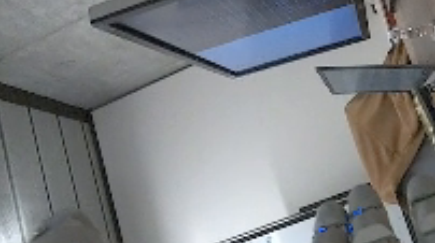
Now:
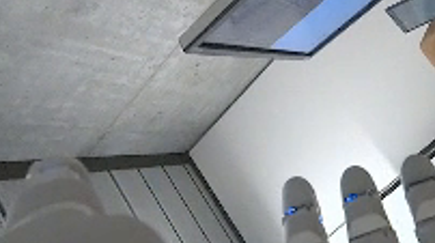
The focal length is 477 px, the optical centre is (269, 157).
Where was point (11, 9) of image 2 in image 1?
out of view
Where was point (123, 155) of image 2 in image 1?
[17, 88]
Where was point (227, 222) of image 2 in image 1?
[107, 198]
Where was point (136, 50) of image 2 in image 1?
out of view
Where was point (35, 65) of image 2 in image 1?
out of view
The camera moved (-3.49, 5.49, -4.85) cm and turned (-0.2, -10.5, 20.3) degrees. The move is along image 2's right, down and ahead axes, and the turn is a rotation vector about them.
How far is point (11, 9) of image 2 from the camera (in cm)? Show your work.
In image 1: out of view, so can't triangulate
Depth by eye ≈ 132.8 cm
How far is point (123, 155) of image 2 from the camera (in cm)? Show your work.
In image 1: (17, 88)
Lens distortion: small, but non-square pixels can throw off triangulation
Depth by eye ≈ 237.3 cm
